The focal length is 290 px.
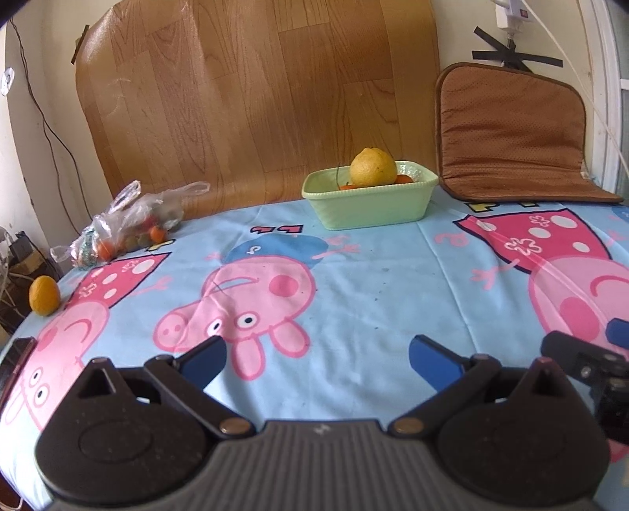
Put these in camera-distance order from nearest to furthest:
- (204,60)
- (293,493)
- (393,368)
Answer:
1. (293,493)
2. (393,368)
3. (204,60)

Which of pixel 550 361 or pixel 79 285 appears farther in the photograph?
pixel 79 285

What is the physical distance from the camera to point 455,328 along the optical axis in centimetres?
19.6

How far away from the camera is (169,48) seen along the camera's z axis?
1.279 ft

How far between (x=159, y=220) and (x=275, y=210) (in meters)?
0.219

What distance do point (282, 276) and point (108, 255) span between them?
37.9 cm

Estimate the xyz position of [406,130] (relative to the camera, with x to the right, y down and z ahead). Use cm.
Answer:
(15.5, -25.7, 48.1)

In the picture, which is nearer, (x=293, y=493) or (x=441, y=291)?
(x=293, y=493)

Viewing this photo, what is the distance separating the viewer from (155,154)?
0.527 meters

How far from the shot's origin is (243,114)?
473mm

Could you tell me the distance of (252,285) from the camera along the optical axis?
0.954 ft

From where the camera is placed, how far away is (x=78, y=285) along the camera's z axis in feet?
1.250

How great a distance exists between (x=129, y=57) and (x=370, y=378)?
70.4cm

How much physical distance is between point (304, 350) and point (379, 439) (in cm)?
15.5

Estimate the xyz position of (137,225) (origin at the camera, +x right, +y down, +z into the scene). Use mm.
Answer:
(-326, -80, 441)

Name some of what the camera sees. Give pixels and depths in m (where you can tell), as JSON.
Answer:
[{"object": "loose orange fruit", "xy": [44, 295]}, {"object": "tabletop", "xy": [393, 275], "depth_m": 0.264}, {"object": "big yellow fruit", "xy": [372, 167], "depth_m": 0.359}, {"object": "green basin", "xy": [370, 204], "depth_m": 0.337}]

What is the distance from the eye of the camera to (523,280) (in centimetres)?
21.9

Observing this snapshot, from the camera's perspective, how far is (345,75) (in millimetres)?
419
